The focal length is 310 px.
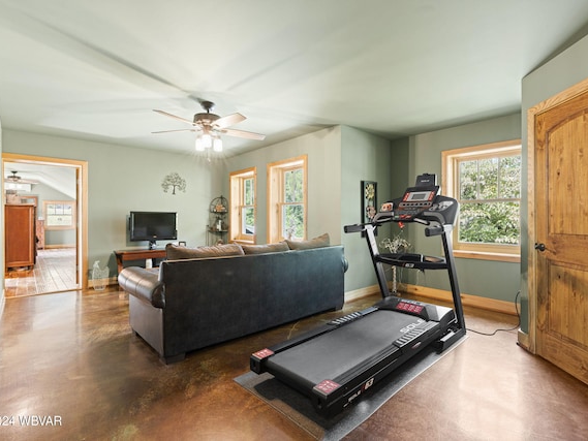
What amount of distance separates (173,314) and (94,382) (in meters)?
0.68

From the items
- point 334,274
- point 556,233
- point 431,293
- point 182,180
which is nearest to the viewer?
point 556,233

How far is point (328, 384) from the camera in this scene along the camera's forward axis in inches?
73.2

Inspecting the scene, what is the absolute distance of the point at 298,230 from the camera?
552 centimetres

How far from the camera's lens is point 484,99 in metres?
3.42

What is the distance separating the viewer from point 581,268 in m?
2.25

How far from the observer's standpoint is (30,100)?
371 centimetres

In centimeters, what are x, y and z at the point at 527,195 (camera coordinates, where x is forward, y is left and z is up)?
(280, -220, 23)

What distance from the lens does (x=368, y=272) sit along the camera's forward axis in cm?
491

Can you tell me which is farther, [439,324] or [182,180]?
[182,180]

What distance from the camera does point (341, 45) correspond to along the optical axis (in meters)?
2.42

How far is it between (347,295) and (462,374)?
2242 mm

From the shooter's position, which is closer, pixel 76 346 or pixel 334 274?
pixel 76 346

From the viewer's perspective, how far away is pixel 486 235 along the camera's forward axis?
4.25m

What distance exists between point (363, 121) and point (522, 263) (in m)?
2.59

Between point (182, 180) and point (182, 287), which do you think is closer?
point (182, 287)

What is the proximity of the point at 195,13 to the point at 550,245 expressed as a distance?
10.8 feet

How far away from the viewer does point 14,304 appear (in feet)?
14.9

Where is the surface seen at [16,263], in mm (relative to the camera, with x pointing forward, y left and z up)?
(7164, 6159, -963)

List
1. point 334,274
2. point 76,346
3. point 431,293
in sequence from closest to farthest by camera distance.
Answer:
point 76,346
point 334,274
point 431,293

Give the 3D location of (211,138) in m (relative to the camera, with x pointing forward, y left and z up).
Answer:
(3.59, 0.94, 0.94)

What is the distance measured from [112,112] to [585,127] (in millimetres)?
4900

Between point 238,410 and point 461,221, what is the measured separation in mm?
3983
